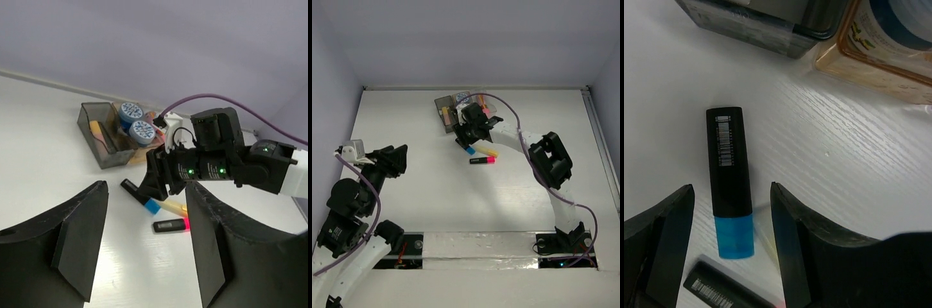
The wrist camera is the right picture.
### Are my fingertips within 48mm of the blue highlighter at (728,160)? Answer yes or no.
Yes

